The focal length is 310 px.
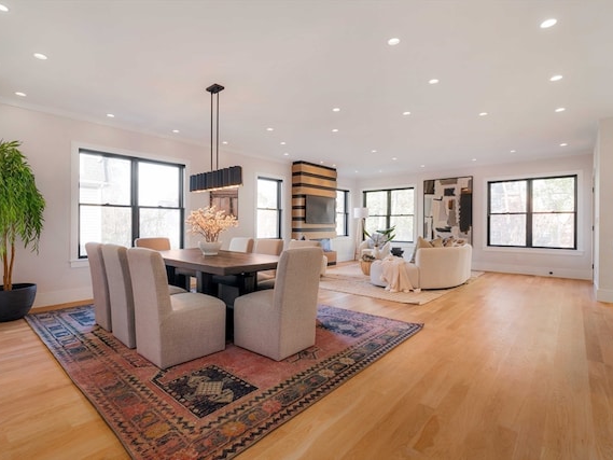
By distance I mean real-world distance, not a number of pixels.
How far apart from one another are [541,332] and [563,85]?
111 inches

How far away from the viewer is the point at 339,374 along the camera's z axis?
2432 mm

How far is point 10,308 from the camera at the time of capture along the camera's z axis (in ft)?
11.7

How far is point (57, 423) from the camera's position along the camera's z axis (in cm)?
178

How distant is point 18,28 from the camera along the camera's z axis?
2.47 m

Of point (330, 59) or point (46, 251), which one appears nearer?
point (330, 59)

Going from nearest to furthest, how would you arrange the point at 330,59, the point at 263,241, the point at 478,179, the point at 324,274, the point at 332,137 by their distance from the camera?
1. the point at 330,59
2. the point at 263,241
3. the point at 332,137
4. the point at 324,274
5. the point at 478,179

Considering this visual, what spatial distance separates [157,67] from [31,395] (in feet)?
9.95

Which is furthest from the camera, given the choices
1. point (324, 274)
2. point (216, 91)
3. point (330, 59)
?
point (324, 274)

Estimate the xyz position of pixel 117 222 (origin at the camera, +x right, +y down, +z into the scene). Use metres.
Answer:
(-3.16, -0.13, 5.05)

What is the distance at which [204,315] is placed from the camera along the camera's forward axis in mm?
2640

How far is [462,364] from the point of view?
2.67m

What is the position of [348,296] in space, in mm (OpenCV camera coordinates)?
(680, 1092, 5080)

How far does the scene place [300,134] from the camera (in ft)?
18.2

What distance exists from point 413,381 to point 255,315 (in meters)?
1.36

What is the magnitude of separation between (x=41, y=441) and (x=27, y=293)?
2.90 metres

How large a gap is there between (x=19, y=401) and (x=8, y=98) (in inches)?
154

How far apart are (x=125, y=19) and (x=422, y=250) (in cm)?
502

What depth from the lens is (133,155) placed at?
202 inches

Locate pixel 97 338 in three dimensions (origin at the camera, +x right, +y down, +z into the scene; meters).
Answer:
(-2.14, 1.11, 3.08)

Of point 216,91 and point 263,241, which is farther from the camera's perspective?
point 263,241

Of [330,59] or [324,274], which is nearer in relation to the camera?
[330,59]

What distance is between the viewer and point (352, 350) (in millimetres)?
2895
